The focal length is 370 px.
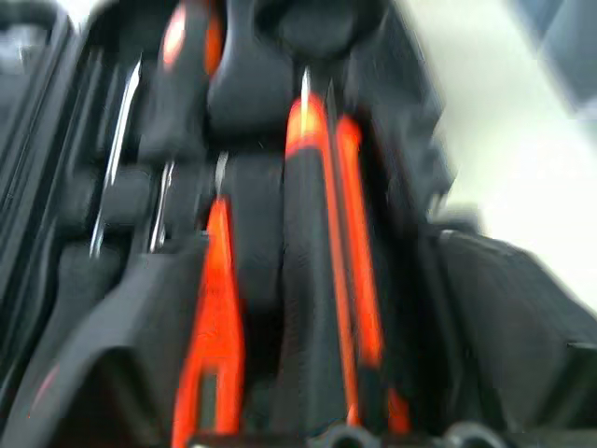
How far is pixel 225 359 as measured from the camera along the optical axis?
10.1 centimetres

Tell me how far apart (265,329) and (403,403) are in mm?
42

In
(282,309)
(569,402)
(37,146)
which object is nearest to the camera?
(569,402)

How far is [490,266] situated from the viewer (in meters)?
0.08

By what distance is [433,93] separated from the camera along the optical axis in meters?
0.13

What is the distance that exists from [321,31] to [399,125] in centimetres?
7.1

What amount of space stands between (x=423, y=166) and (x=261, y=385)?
8.1 centimetres

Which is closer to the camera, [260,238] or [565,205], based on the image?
[260,238]

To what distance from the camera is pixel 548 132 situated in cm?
15.7

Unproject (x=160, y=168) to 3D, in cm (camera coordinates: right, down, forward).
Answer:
(-5.0, -2.1, 13.3)

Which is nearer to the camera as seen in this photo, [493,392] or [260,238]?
[493,392]

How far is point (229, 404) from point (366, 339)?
0.131 feet

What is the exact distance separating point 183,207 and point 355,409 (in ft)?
0.27

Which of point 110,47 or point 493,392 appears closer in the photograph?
point 493,392

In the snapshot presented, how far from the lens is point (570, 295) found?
0.07 metres

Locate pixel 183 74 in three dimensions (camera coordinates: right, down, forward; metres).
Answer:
(-0.047, -0.061, 0.149)

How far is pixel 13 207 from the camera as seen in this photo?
124mm

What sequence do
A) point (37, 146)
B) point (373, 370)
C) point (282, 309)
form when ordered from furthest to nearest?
point (37, 146), point (282, 309), point (373, 370)

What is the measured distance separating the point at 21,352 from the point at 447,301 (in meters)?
0.12

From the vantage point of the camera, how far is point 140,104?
0.507 feet

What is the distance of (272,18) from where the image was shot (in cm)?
16.8

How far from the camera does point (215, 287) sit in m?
0.11

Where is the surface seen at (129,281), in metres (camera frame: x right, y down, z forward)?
(-0.033, 0.011, 0.072)
